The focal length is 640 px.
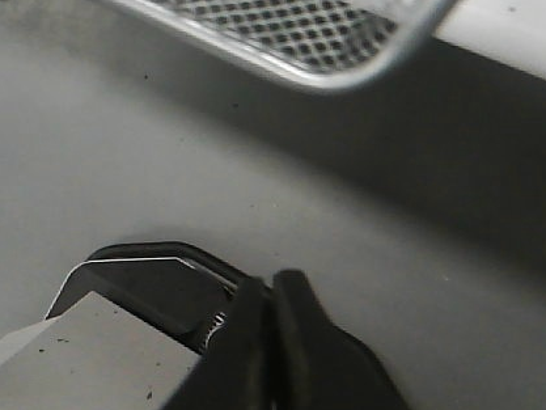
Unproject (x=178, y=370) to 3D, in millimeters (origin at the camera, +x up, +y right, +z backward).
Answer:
(-186, -107, -751)

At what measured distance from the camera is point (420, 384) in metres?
0.870

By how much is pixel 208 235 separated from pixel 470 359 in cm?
39.0

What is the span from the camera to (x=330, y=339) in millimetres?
92

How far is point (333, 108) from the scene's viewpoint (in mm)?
893

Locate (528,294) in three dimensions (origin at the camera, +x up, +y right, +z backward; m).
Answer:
(-0.114, 0.329, -0.843)

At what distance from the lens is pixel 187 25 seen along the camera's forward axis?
15.1 cm

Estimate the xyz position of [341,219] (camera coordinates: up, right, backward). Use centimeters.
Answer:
(-2.0, 9.4, -89.0)

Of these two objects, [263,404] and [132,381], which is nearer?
[263,404]

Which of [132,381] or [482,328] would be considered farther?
[482,328]

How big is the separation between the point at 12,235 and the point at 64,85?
0.244 metres

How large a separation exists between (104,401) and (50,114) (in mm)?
512

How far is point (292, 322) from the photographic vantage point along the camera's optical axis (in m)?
0.096

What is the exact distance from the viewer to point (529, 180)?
842mm

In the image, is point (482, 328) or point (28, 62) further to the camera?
point (28, 62)

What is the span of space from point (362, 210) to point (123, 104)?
393mm

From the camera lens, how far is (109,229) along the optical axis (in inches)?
38.00

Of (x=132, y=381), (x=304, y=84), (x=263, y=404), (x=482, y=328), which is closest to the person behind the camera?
(x=263, y=404)

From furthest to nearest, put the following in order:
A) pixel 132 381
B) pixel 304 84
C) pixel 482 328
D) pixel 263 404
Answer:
pixel 482 328
pixel 132 381
pixel 304 84
pixel 263 404

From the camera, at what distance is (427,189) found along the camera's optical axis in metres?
0.868

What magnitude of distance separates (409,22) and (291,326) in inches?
2.67

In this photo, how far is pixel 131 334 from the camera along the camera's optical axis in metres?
0.790

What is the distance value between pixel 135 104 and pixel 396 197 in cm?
41.1
